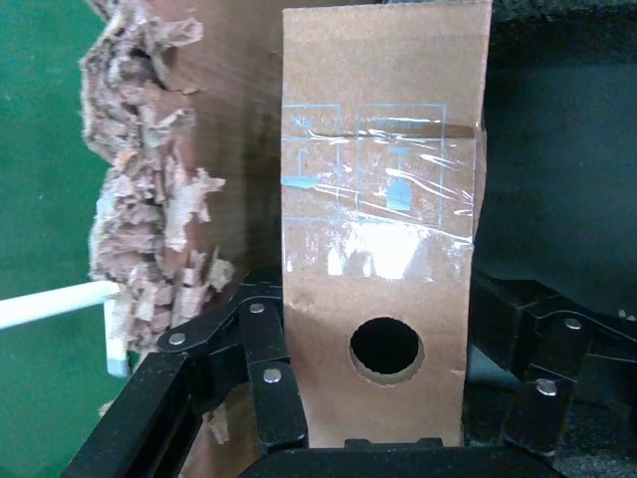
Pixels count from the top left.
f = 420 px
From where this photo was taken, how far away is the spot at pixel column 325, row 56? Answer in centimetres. 11.4 cm
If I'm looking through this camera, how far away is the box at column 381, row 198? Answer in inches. 4.6 in
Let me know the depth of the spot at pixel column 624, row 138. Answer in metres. 0.199 m
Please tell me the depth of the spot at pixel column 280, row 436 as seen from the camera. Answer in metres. 0.078 m
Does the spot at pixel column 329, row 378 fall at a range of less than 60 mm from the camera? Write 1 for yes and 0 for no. 0
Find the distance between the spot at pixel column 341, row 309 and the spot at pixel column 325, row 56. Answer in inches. 2.7 in
